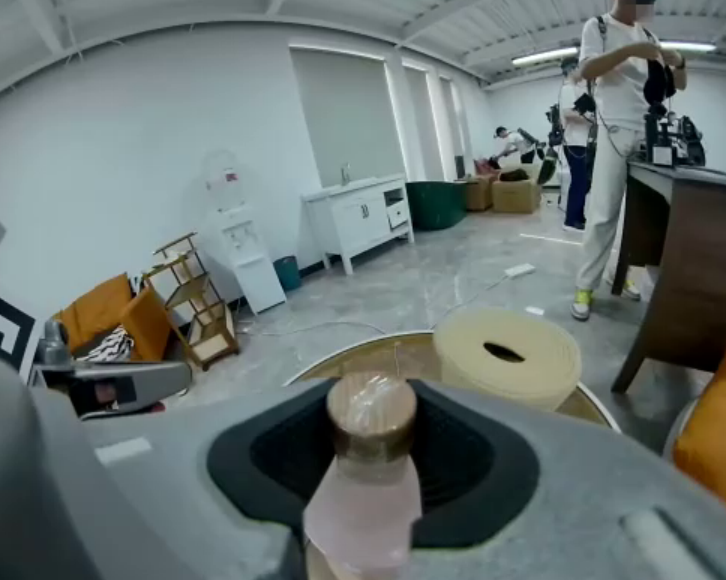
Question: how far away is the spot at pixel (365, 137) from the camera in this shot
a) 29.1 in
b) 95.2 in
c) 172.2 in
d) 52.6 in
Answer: b) 95.2 in

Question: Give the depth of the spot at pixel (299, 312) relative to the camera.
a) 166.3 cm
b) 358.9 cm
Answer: a) 166.3 cm

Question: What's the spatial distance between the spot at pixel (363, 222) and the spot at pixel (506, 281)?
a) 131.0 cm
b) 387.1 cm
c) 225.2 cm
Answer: a) 131.0 cm

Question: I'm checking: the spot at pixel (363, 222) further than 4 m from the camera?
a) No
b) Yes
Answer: a) No

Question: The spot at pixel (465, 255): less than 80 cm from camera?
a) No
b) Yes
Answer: a) No

